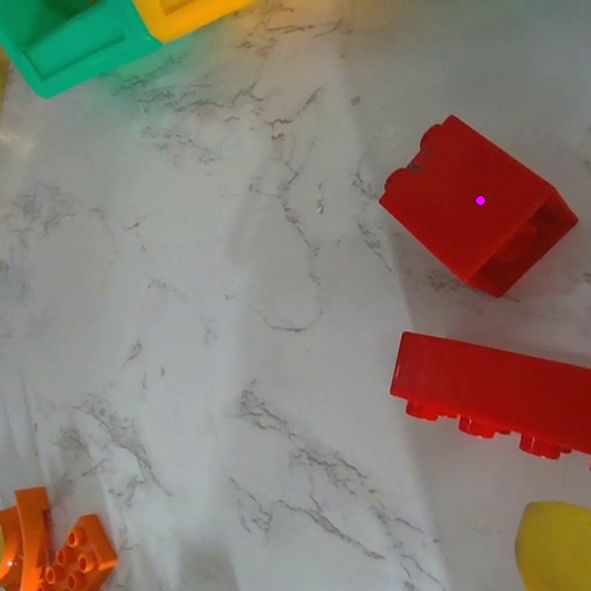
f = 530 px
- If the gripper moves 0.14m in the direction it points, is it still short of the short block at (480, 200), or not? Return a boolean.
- False
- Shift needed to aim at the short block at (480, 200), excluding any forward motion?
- 0.059m right, 0.043m up
